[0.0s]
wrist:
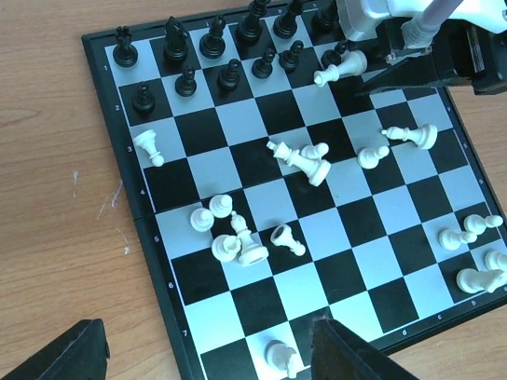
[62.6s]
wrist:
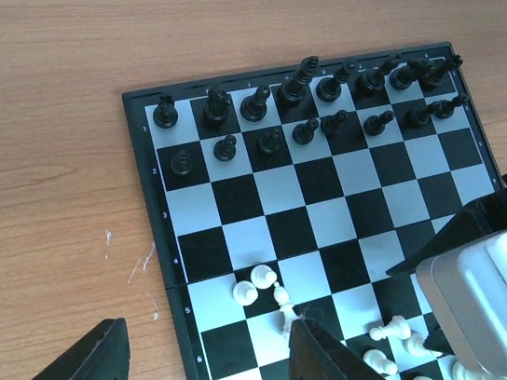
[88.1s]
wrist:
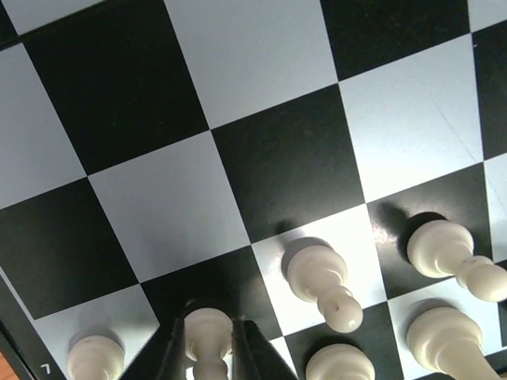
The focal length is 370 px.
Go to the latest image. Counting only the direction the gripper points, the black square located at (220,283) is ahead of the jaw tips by 1.0 centimetres.
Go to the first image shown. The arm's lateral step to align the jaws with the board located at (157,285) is 3.4 centimetres to the left.
